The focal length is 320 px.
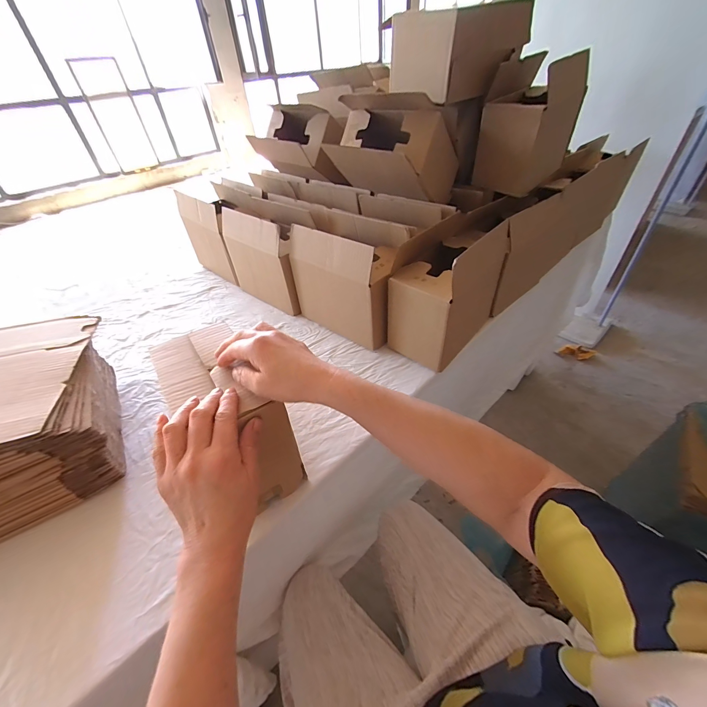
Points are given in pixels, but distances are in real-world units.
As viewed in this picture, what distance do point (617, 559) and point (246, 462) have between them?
0.995ft

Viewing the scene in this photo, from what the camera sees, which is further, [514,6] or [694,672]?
[514,6]

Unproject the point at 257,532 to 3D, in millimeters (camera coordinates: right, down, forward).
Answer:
(-130, 242, 436)

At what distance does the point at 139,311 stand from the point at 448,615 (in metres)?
0.947

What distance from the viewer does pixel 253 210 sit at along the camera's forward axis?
86.4 cm

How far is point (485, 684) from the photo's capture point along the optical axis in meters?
0.373

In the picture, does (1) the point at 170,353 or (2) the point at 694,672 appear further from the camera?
(1) the point at 170,353

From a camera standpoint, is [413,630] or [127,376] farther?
[127,376]

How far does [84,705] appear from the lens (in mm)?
312

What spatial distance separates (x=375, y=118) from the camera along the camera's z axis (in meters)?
0.719

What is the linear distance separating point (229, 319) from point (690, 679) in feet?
2.766

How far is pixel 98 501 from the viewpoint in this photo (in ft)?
1.547

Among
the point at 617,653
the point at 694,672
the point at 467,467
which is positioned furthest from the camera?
the point at 467,467

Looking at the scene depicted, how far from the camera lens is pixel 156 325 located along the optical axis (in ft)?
2.652

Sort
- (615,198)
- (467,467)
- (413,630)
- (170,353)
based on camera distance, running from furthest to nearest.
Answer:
(615,198) → (413,630) → (170,353) → (467,467)

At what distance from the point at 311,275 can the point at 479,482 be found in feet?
1.717

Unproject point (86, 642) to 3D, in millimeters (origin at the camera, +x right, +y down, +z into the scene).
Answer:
(-287, 311, 347)

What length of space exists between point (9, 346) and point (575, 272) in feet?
5.222

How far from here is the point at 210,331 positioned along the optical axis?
449 mm

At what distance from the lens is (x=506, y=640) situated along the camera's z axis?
16.99 inches

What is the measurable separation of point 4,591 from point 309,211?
0.769 metres

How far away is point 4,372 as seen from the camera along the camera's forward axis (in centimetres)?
46.9

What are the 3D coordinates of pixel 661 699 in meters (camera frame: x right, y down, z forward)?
(0.175, 0.196, 0.183)
